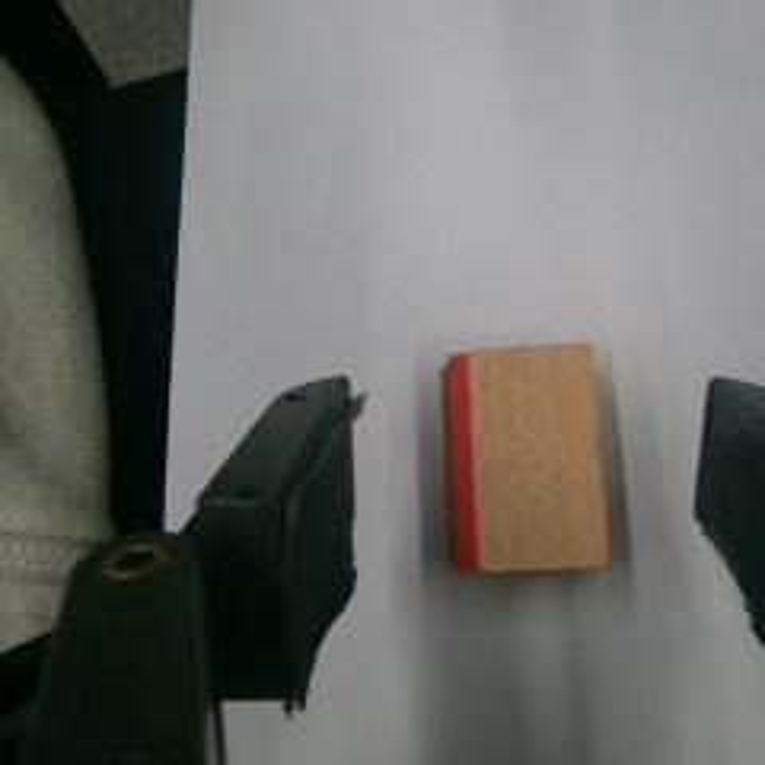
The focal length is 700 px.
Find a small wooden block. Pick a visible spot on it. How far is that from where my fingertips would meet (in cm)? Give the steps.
Where the fingertips would meet: pixel (525, 422), depth ≈ 11.2 cm
Small wooden block: pixel (530, 460), depth ≈ 10.8 cm
Forward = object depth − fingertip depth = 10.8 − 11.2 = -0.4 cm
Right of the fingertips ≈ 0.1 cm
Down from the fingertips ≈ 0.6 cm
Distance = √(forward² + right² + down²) = √((-0.4)² + 0.1² + 0.6²) = 0.7 cm
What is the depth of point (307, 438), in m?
0.08
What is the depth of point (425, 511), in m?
0.12
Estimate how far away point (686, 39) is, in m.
0.14
